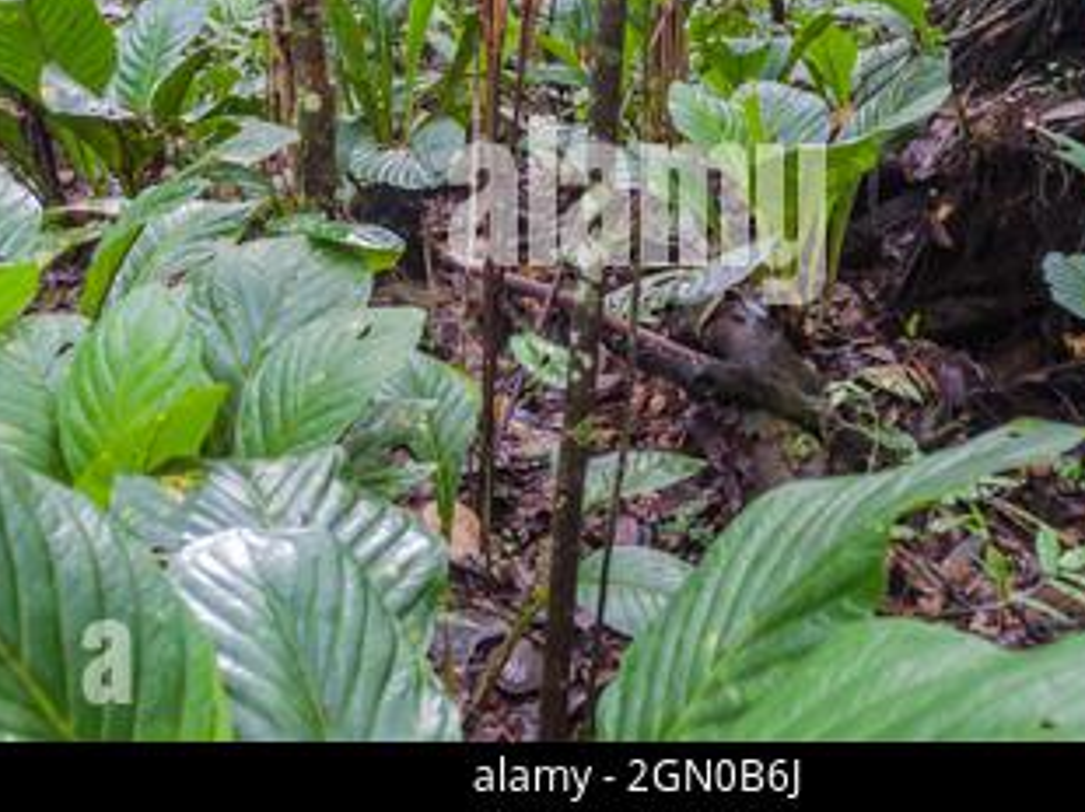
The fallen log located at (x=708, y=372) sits 368 centimeters from the camera.
